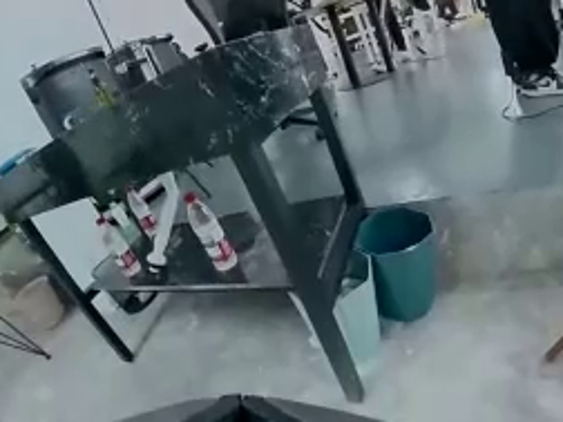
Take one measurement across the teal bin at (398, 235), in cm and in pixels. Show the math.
Real size: about 33.5 cm
Edge pixels: (395, 208), (395, 320)
Apparent size = 320 - 208 = 112 px
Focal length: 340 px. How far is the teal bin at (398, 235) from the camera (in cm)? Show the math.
Depth = focal length * real size / apparent size = 340 * 33.5 / 112 = 101.7 cm
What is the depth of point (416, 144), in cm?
126.7
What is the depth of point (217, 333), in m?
1.29
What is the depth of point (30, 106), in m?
1.53
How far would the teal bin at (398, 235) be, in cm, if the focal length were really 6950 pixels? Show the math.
Depth = focal length * real size / apparent size = 6950 * 33.5 / 112 = 2078.8 cm
